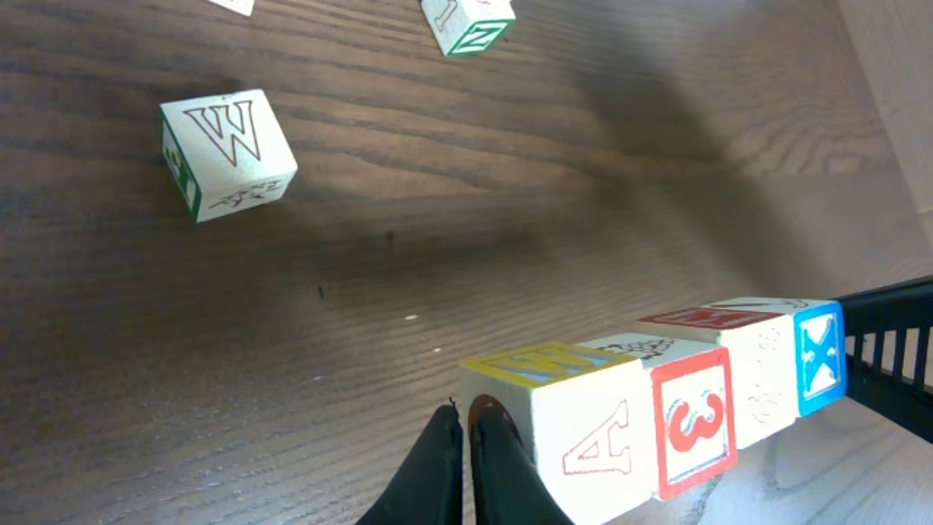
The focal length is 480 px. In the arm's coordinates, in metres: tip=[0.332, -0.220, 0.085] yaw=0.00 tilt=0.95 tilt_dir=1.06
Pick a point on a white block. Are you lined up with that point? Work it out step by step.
White block: at (225, 145)
Going straight down, the gripper lands at: (465, 431)
Gap right in the image: about -0.048 m
Gap up in the image: about 0.081 m
Image right, in the arm's axes = (cos(yaw), sin(yaw)) = (cos(0.00), sin(0.00)) = (1.000, 0.000)
Image up, in the arm's axes = (-sin(yaw), cos(yaw)) = (0.000, 1.000)
Move = gap right * image right + gap up * image up = -0.048 * (1.000, 0.000) + 0.081 * (0.000, 1.000) = (-0.048, 0.081) m
Target = tip + move = (0.332, -0.220) + (-0.048, 0.081) = (0.284, -0.139) m
Distance to move = sqrt((-0.048)^2 + 0.081^2) = 0.094 m
Lined up (within 0.02 m)? 0.094 >= 0.02, so no
